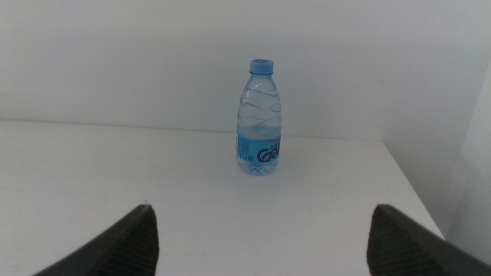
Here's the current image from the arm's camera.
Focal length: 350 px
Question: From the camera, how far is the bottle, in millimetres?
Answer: 482 mm

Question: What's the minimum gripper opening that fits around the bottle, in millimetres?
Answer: 63 mm

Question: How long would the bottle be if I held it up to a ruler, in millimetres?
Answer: 167 mm

